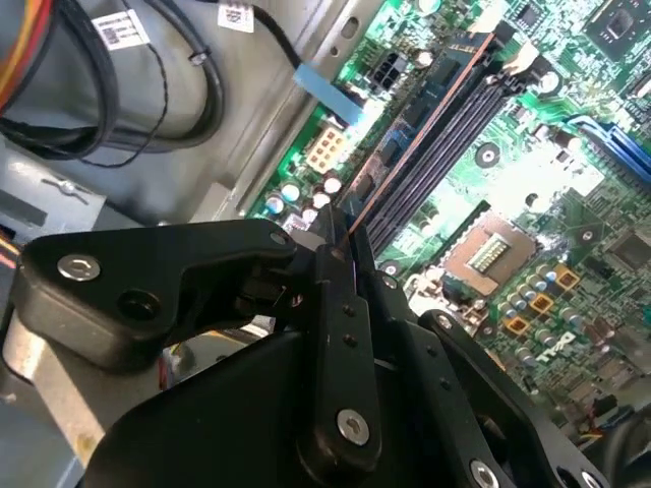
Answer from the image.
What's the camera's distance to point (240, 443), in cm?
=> ~6.0 centimeters.
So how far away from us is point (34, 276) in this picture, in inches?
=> ~2.5 inches.
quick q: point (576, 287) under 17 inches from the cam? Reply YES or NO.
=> YES.
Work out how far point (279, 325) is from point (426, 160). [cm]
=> ~11.3 centimeters.
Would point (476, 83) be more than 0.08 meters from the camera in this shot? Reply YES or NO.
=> YES.
